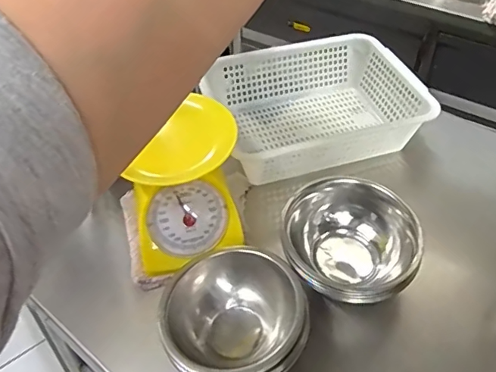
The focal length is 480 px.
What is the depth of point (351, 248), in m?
0.569
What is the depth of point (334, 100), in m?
0.799
